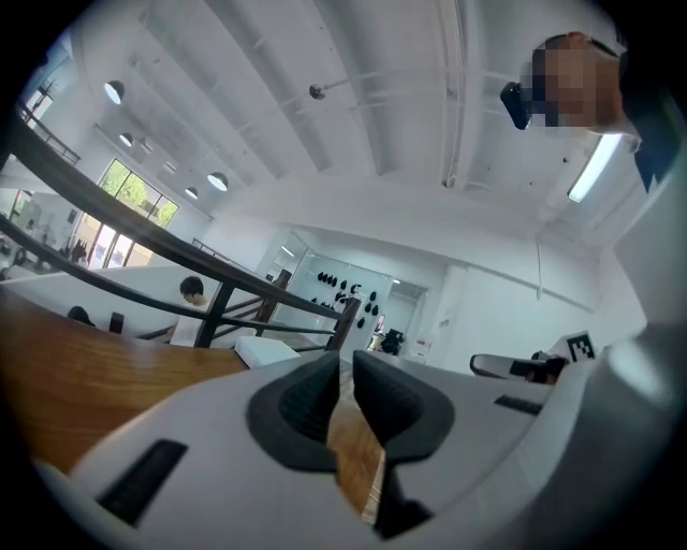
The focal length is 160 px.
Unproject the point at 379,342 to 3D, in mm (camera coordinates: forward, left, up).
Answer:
(5961, -1424, -2700)

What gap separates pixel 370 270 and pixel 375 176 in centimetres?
220.0

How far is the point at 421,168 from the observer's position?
7.368 feet

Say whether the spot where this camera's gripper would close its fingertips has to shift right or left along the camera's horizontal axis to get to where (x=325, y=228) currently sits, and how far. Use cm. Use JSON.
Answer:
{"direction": "left", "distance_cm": 29.0}

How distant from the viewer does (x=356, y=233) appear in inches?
92.64

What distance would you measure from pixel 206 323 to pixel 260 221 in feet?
12.762

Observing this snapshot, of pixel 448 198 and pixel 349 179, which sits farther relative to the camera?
pixel 349 179

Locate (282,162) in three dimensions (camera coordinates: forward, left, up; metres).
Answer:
(3.451, 1.497, 2.755)

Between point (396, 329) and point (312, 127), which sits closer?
point (312, 127)

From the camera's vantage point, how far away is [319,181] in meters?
3.237

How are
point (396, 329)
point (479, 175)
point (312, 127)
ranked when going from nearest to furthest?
1. point (479, 175)
2. point (312, 127)
3. point (396, 329)

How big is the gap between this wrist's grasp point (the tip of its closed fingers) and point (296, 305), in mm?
971

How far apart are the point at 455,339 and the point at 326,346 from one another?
1.419 m

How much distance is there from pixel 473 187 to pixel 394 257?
231.4cm

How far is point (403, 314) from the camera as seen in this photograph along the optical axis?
614.4 cm

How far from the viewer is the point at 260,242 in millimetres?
3466

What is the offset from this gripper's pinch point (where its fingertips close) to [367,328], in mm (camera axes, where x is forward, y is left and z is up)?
(3542, -569, -1237)

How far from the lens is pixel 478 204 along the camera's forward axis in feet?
6.137

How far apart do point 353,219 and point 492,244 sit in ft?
6.550

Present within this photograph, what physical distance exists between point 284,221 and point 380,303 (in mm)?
2797

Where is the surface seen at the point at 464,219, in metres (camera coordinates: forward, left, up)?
(1.877, -1.677, 0.740)

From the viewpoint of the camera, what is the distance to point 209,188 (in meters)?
4.331

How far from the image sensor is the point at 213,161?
134.84 inches

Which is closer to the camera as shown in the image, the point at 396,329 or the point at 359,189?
the point at 359,189

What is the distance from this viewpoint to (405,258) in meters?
3.787

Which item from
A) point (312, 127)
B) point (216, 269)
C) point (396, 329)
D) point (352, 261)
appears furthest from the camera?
point (396, 329)

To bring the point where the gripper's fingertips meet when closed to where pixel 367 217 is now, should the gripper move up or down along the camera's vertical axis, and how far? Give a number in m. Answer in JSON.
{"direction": "up", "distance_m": 0.910}
